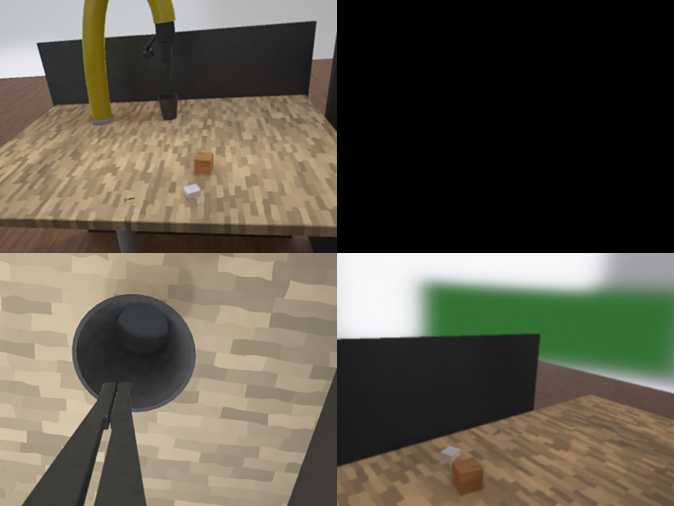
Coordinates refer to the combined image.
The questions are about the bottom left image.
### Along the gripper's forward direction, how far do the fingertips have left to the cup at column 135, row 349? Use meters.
0.107

